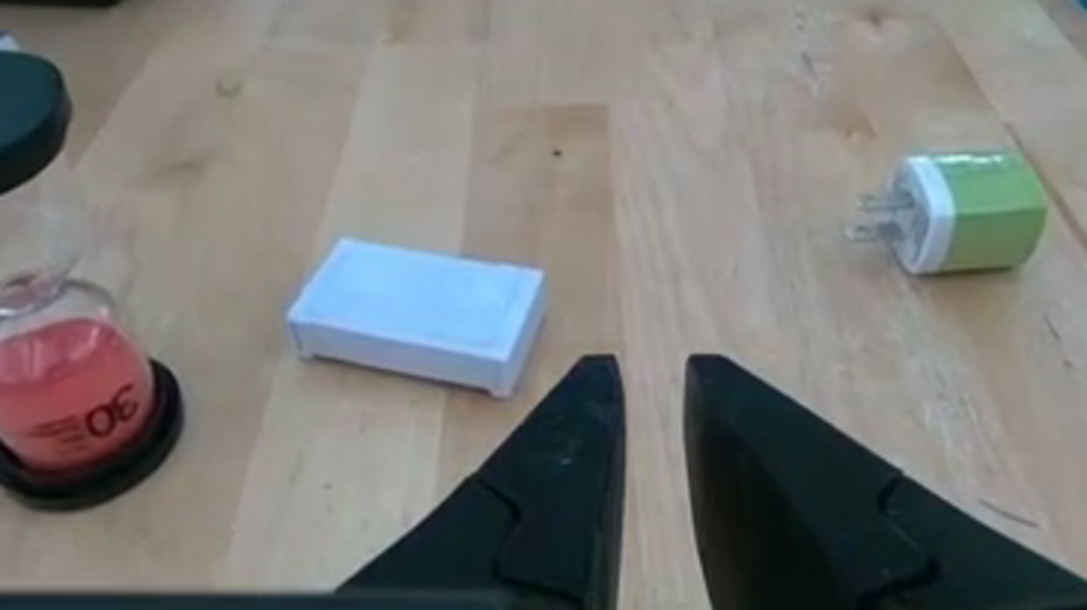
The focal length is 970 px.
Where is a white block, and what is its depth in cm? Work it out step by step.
Location: (406, 310)
Opposite edges: (305, 288), (535, 337)
Size in the image = √((535 − 305)² + (337 − 288)²) = 235 px
Physical size ≈ 6.4 cm
Distance from the camera = focal length × physical size / size in the image = 970 × 6.4 / 235 = 26.4 cm
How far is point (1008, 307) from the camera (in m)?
0.27
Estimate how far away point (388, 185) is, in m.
0.32
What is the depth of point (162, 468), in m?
0.23
